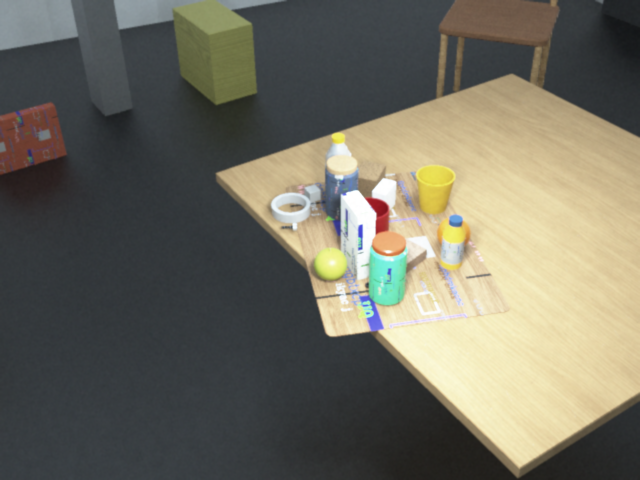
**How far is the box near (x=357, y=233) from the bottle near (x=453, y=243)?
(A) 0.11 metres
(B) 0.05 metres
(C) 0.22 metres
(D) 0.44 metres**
(C) 0.22 metres

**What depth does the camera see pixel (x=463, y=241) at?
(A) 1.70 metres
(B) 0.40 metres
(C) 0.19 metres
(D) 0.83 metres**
(A) 1.70 metres

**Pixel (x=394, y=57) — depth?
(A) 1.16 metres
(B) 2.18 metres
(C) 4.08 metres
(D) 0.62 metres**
(C) 4.08 metres

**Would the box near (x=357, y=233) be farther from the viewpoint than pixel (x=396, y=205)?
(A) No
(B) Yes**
(A) No

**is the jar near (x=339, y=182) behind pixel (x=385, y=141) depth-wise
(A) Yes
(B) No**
(B) No

